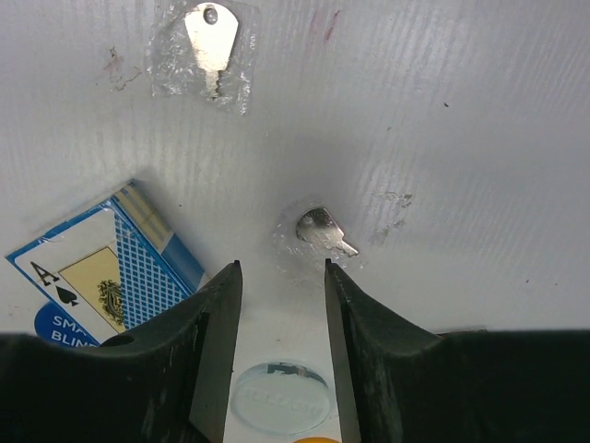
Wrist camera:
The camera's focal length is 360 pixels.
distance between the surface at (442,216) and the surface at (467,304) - 56 mm
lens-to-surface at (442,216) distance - 168 mm
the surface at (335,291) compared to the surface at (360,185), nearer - the surface at (335,291)
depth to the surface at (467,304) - 191 mm
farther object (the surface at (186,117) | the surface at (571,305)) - the surface at (571,305)
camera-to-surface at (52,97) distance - 148 mm
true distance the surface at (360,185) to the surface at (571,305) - 133 mm
